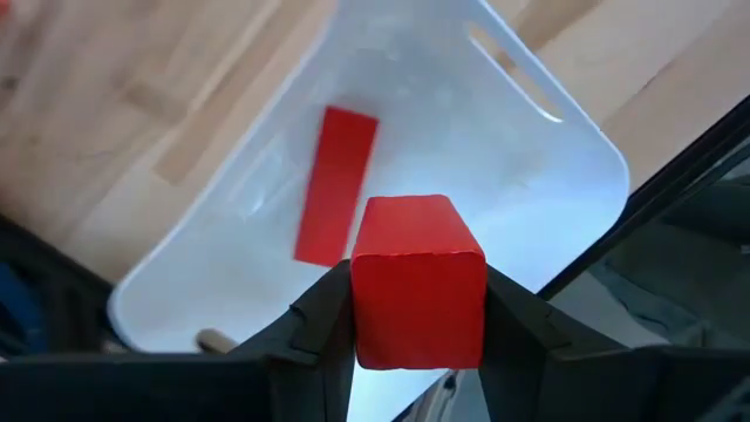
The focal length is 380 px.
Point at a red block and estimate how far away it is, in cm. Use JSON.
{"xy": [417, 257], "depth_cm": 8.2}
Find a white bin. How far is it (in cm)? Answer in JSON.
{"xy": [527, 169], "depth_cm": 23.2}
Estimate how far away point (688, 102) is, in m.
0.223
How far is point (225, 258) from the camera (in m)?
0.246
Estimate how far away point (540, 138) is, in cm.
22.7
